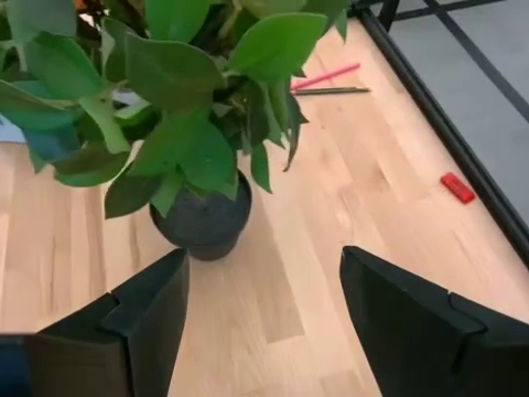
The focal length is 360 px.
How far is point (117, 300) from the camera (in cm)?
7.0
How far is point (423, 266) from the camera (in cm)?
45.9
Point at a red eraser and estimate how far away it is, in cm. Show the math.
Position in the image: (452, 182)
Endpoints: (445, 175), (471, 200)
Size in the image = √((471 − 445)² + (200 − 175)²) = 36 px
Physical size ≈ 4.9 cm
Distance from the camera = focal length × physical size / size in the image = 360 × 4.9 / 36 = 49.0 cm
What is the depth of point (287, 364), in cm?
41.1
